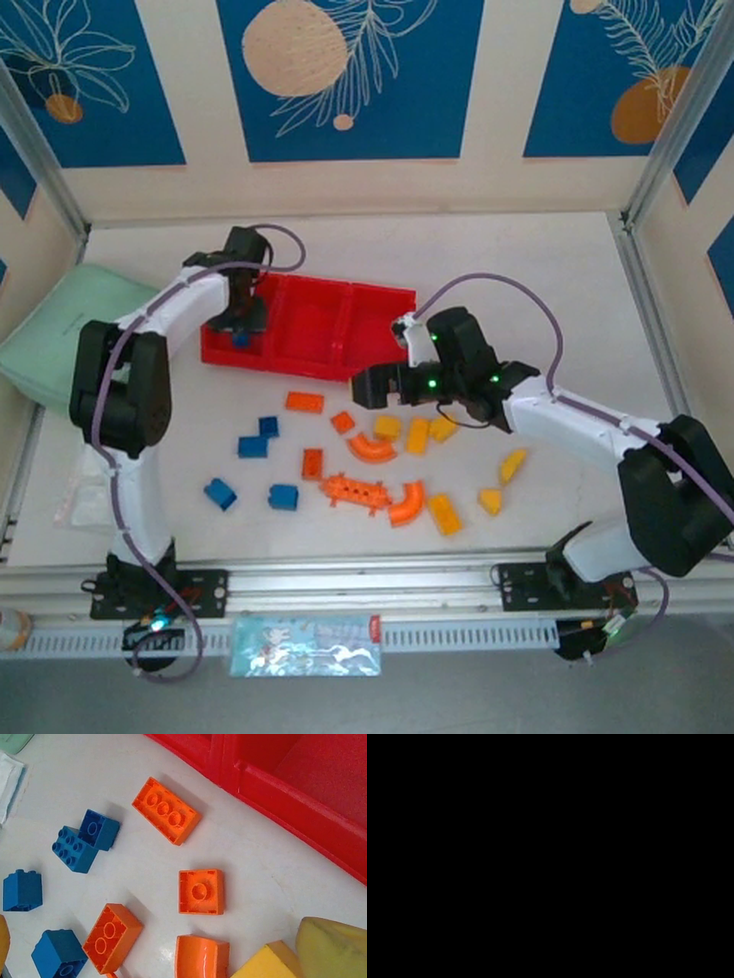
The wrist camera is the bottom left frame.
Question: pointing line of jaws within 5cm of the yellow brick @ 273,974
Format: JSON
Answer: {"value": false}

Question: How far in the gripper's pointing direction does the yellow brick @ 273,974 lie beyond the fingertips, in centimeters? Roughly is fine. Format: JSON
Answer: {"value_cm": 3}

